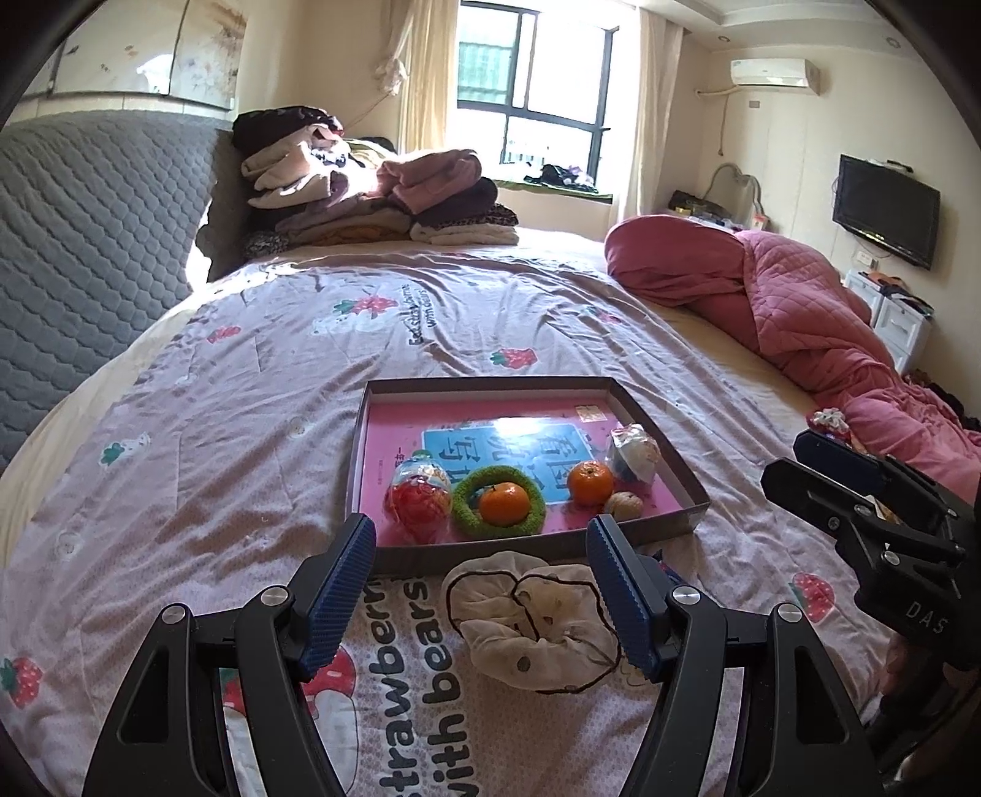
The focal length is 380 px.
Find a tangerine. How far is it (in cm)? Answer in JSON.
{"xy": [504, 503], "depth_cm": 27.8}
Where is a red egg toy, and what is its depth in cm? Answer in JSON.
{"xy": [417, 500], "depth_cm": 25.0}
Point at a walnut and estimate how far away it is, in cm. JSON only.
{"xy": [624, 504], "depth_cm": 28.4}
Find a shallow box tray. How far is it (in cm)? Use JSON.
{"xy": [528, 549], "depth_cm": 25.8}
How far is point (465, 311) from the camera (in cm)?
65.3
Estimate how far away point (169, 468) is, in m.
0.28
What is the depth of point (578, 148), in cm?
286.4
